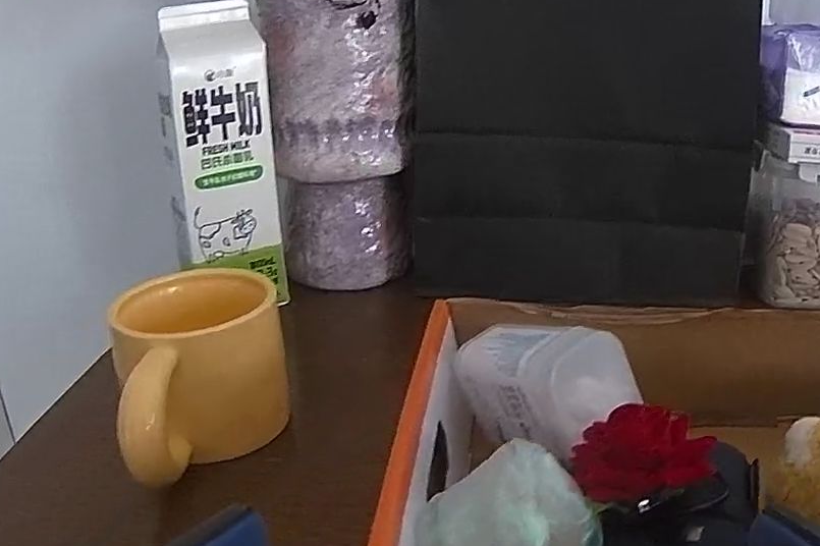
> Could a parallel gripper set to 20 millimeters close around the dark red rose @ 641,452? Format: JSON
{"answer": false}
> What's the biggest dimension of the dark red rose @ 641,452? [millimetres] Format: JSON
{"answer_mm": 51}
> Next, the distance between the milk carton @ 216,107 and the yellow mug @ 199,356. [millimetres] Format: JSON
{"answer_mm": 223}
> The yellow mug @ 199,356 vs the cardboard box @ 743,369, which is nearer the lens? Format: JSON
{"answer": "yellow mug"}
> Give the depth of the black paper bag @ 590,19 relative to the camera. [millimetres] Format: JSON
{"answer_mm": 511}
